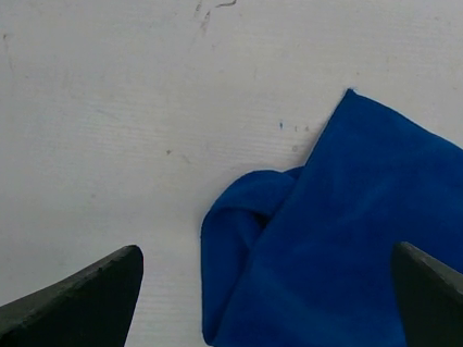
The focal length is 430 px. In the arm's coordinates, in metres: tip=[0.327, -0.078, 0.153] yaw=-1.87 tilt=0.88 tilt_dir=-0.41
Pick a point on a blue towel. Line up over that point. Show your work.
Blue towel: at (299, 240)
Where the gripper would land: (247, 224)
Offset right in the image ≈ 0.033 m
Offset up in the image ≈ -0.010 m
Image right, in the arm's axes = (cos(yaw), sin(yaw)) = (cos(-1.87), sin(-1.87)) = (-0.295, -0.956)
Image up, in the arm's axes = (-sin(yaw), cos(yaw)) = (0.956, -0.295)
Move = offset right * image right + offset up * image up = 0.033 * (-0.295, -0.956) + (-0.010) * (0.956, -0.295) = (-0.019, -0.029) m
Goal = tip + move = (0.327, -0.078) + (-0.019, -0.029) = (0.308, -0.107) m
Length of the move = sqrt((-0.019)^2 + (-0.029)^2) = 0.035 m
Lined up already (within 0.02 m)? 0.035 >= 0.02, so no
